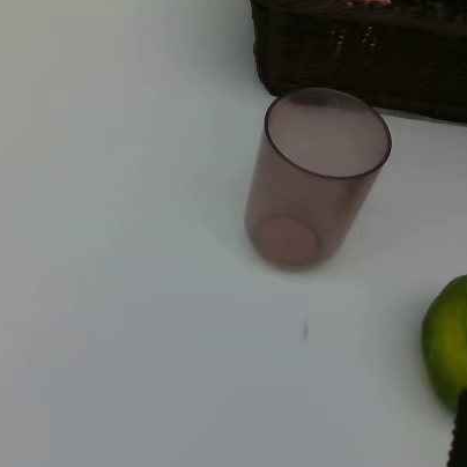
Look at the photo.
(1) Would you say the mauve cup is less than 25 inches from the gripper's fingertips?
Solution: Yep
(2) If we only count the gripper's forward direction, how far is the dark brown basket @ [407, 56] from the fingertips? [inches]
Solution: Around 15.1 inches forward.
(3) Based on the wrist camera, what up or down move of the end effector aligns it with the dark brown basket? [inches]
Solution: Just 0.2 inches up.
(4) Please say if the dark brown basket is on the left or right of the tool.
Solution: My answer: right.
